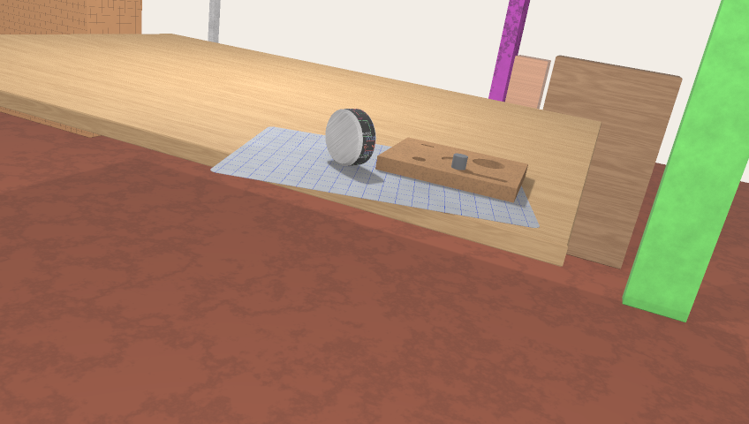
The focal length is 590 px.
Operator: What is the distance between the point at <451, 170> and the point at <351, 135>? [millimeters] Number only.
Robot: 158
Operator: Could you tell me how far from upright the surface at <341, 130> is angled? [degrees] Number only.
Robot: 0
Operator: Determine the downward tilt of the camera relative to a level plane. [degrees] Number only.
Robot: 20
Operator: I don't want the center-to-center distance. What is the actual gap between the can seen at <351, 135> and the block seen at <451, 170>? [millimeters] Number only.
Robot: 12
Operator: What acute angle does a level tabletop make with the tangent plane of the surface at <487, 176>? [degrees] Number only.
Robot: 0
